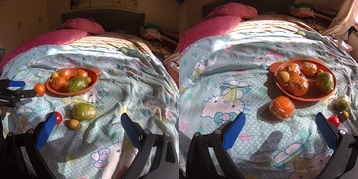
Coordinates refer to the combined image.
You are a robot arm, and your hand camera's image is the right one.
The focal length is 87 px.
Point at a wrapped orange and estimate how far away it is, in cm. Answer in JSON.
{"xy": [282, 107], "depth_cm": 12.9}
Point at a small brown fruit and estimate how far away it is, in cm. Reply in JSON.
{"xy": [343, 115], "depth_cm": 15.2}
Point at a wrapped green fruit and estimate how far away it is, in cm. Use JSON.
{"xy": [324, 82], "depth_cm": 16.3}
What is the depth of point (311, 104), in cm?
16.7
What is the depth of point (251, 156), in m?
0.099
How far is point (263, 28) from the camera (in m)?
0.470
